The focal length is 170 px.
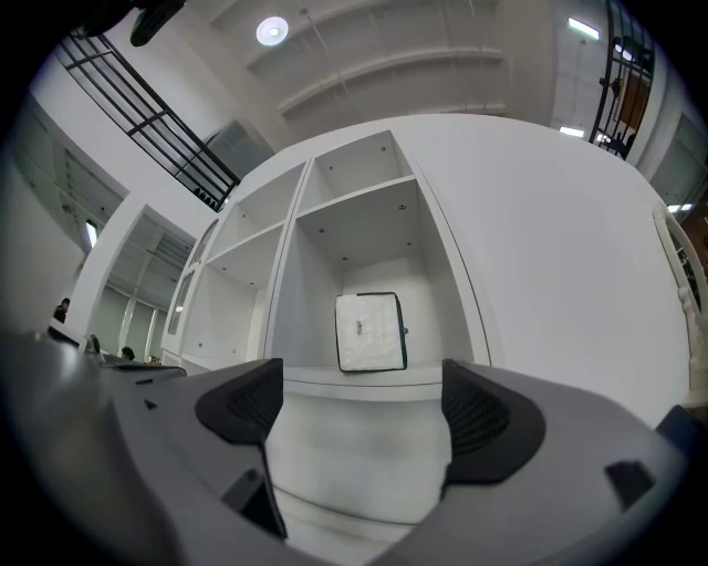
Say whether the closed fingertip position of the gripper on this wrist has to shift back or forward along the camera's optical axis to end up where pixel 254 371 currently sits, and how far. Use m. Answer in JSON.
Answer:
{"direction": "back", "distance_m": 0.046}

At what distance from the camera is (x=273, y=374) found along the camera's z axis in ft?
0.235

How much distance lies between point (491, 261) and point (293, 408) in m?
0.683

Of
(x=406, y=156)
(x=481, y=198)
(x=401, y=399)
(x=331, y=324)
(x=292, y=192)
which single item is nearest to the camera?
(x=401, y=399)

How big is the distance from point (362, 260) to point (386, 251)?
7.7cm

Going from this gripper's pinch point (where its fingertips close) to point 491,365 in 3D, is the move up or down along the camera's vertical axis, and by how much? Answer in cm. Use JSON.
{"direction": "down", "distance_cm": 2.5}

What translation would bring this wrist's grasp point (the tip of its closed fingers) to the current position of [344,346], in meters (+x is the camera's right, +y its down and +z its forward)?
(-0.007, 0.015, 0.062)

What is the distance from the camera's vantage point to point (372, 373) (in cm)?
16.0

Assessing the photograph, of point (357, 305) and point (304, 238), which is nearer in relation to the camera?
point (357, 305)

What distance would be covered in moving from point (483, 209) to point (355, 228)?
42.1 centimetres

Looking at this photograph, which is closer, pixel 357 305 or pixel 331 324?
pixel 357 305

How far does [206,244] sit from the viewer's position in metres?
0.557

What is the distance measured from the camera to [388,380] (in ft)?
0.496

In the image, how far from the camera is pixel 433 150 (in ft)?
2.107

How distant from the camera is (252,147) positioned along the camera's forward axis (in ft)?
8.341

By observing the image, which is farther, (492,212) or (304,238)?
(492,212)

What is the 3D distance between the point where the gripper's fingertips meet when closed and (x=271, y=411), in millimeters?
56

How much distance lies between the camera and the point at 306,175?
0.424 m

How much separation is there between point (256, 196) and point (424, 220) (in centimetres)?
65.8

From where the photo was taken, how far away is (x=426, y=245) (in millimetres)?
346

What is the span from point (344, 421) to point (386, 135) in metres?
0.805

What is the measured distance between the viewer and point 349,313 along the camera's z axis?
184mm

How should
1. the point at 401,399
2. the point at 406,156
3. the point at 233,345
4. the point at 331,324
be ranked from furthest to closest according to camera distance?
the point at 233,345 > the point at 331,324 > the point at 406,156 > the point at 401,399

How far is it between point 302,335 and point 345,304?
6.12 inches

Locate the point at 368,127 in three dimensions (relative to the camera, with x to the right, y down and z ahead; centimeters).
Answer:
(8.9, -127.1, 109.0)

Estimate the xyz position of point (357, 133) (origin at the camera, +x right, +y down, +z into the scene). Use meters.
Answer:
(-0.002, -1.201, 1.091)

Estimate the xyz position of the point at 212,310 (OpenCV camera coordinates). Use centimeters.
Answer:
(-49.3, 9.7, 46.1)
